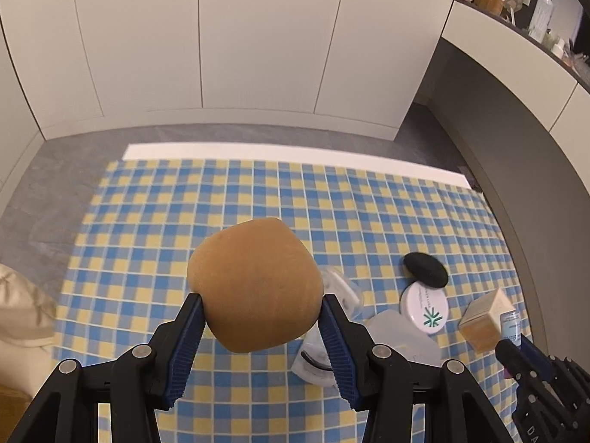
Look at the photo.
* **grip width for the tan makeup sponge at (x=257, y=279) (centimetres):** 5
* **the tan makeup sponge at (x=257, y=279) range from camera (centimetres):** 10
